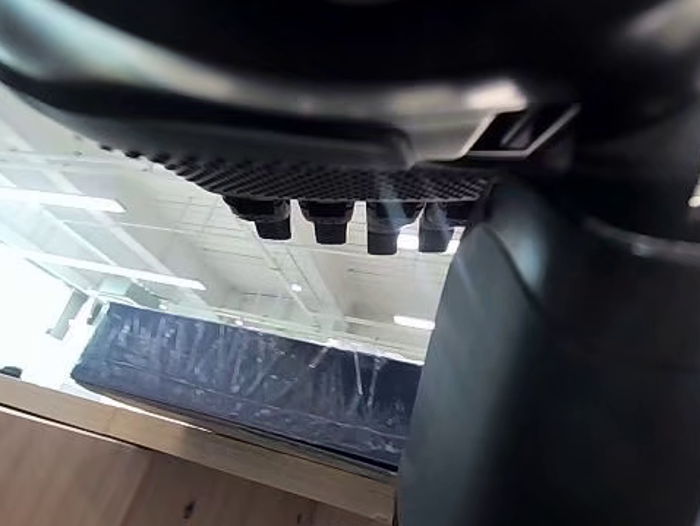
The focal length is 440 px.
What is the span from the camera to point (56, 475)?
20.5 centimetres

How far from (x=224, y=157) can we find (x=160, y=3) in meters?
0.020

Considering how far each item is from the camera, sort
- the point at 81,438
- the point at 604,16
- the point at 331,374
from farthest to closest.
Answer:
1. the point at 81,438
2. the point at 331,374
3. the point at 604,16

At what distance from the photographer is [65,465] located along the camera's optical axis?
20.8cm

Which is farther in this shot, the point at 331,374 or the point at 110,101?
the point at 331,374

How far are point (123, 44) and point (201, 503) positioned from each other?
1.056 ft

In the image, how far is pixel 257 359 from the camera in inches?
6.38

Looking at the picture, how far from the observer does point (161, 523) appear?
0.852ft

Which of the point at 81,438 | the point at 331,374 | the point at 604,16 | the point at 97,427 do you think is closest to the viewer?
the point at 604,16

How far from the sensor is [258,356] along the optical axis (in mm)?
162

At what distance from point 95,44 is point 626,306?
0.195ft

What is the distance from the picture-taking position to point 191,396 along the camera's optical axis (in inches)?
6.14

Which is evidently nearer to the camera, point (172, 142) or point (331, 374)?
point (172, 142)

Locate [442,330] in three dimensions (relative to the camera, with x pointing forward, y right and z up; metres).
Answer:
(0.060, 0.013, -0.009)

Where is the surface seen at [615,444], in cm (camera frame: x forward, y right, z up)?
(4.3, 2.7, -1.9)

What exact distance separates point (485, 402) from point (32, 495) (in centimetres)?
23.7

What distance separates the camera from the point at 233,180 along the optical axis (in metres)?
0.076

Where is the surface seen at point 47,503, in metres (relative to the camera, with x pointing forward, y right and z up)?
(0.202, -0.143, -0.113)

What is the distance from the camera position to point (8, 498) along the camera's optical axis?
18.9cm

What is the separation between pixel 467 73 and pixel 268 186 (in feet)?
0.137

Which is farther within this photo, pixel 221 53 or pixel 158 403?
pixel 158 403

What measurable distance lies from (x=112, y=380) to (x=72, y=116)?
13.8 cm

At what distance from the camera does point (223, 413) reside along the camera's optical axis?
0.494 feet
